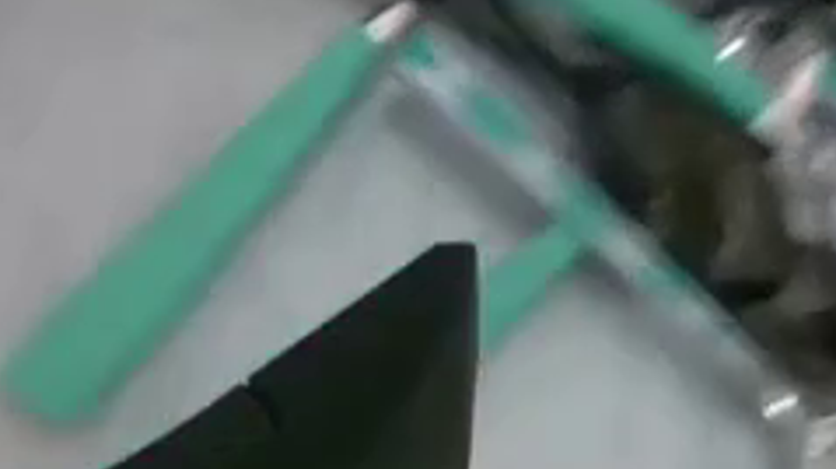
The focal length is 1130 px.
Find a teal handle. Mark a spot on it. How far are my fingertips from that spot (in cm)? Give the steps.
Where the fingertips would meet: pixel (662, 281), depth ≈ 10.9 cm
Teal handle: pixel (131, 306), depth ≈ 23.6 cm
Ahead = object depth - fingertip depth = 23.6 - 10.9 = 12.7 cm
Right of the fingertips ≈ -9.9 cm
Down from the fingertips ≈ 2.7 cm
Total distance = sqrt(ahead^2 + right^2 + down^2) = sqrt(12.7^2 + (-9.9)^2 + 2.7^2) = 16.3 cm
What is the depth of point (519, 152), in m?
0.26
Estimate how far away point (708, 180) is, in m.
0.27
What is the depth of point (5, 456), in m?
0.23
